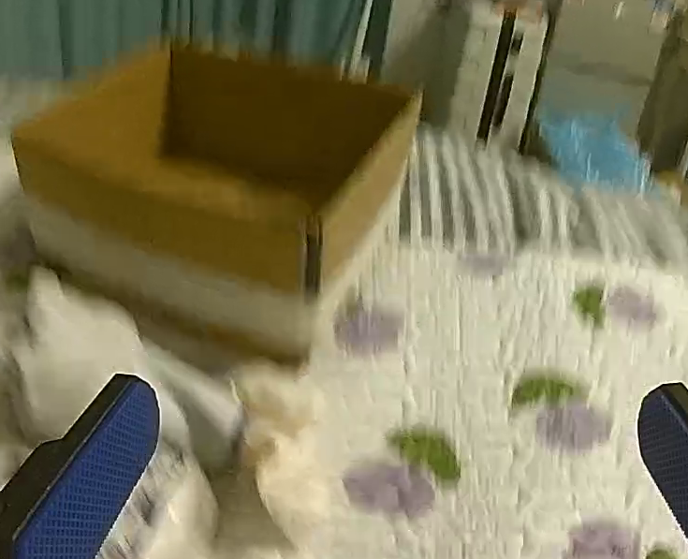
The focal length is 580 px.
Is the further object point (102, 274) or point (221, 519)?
point (102, 274)

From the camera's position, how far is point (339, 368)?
35.1cm

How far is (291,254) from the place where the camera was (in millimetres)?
280

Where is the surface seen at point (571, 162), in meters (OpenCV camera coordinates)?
(0.622, -0.314, 1.475)

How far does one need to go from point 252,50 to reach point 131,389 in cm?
224.1

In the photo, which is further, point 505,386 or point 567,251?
point 567,251

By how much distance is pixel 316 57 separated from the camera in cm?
214.9

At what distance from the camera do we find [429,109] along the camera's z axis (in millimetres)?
2040

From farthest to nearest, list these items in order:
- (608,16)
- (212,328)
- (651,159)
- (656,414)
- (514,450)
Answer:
(651,159) > (608,16) > (212,328) > (514,450) > (656,414)

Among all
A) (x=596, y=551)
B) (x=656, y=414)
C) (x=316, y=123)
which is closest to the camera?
(x=656, y=414)

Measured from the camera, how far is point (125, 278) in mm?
333

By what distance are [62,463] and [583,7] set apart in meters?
1.855

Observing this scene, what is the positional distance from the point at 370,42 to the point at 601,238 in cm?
180.2

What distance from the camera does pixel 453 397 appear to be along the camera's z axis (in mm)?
336

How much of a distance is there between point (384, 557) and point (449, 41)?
182.9 cm

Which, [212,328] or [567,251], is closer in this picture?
[212,328]

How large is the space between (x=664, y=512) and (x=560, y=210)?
0.317 m

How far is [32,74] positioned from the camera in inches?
51.63

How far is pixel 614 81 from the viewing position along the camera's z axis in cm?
164.3

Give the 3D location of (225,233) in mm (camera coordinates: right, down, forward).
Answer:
(-59, -22, 284)

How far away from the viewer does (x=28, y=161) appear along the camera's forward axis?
0.310 metres

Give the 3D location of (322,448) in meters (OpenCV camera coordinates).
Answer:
(-0.013, 0.093, 0.311)

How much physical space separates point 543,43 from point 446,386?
1.607 metres
